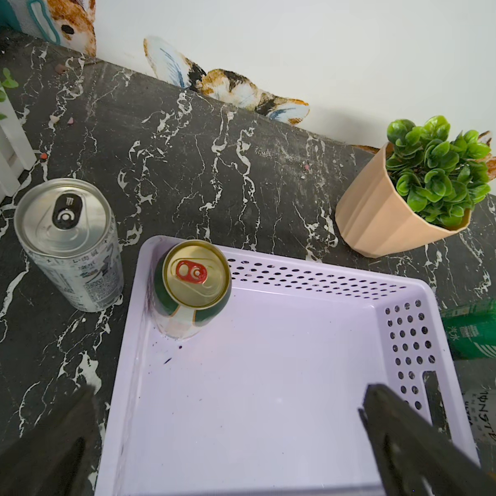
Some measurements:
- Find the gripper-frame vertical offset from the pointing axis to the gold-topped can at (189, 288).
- Down by 1.5 inches.
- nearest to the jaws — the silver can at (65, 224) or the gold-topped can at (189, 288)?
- The gold-topped can.
